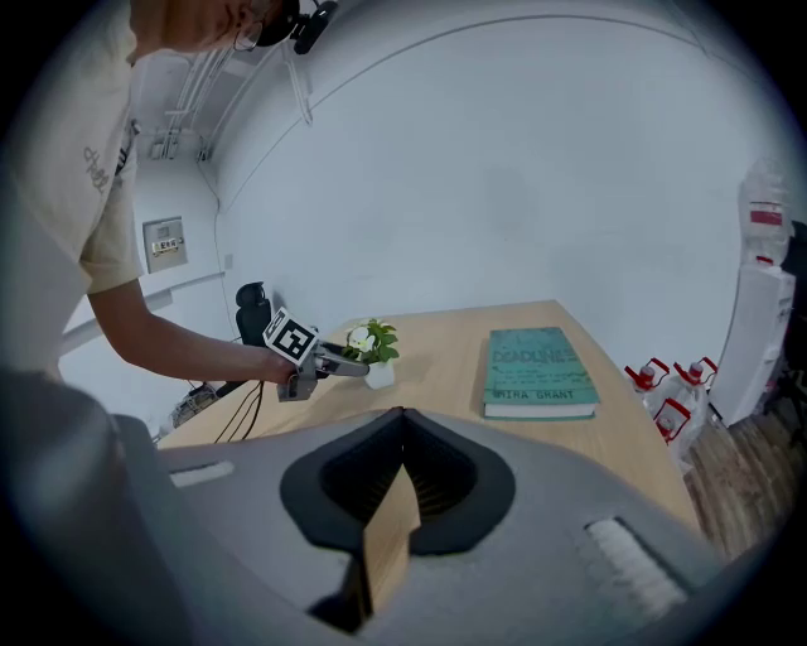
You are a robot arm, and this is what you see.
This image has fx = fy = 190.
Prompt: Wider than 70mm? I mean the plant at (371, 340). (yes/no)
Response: yes

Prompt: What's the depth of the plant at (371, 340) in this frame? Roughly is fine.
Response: about 14in

